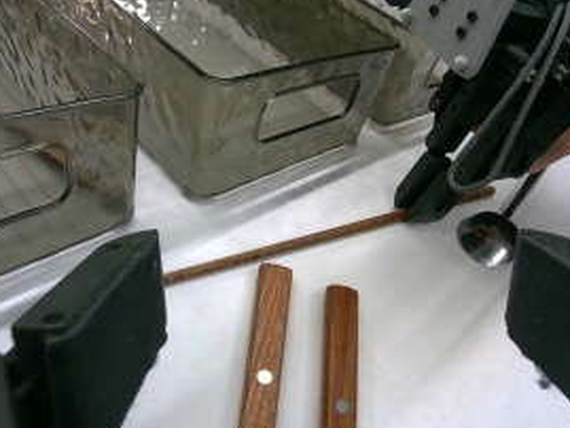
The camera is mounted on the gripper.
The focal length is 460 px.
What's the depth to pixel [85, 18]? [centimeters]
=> Around 26.8 cm.
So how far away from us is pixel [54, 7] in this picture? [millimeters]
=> The depth is 219 mm.
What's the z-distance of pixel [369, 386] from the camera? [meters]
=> It's about 0.200 m away.
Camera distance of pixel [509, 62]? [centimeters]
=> Depth: 21.3 cm.
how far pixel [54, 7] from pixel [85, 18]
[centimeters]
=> Approximately 5.2 cm.
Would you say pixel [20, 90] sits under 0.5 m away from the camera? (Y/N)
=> Y
